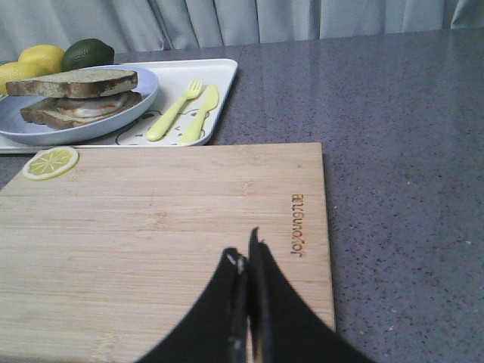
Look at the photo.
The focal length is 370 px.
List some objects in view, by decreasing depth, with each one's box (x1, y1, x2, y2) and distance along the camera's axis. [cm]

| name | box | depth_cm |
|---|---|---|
| yellow lemon | [18, 45, 64, 73] | 62.1 |
| white tray | [0, 59, 237, 154] | 61.9 |
| green avocado | [61, 39, 115, 71] | 60.1 |
| yellow lemon | [0, 62, 49, 95] | 58.0 |
| yellow plastic knife | [179, 85, 219, 144] | 52.2 |
| light blue plate | [0, 65, 159, 146] | 50.4 |
| yellow plastic fork | [147, 79, 203, 141] | 46.4 |
| sandwich | [6, 69, 141, 129] | 44.6 |
| lemon slice | [23, 147, 79, 181] | 41.5 |
| wooden cutting board | [0, 143, 334, 362] | 29.8 |

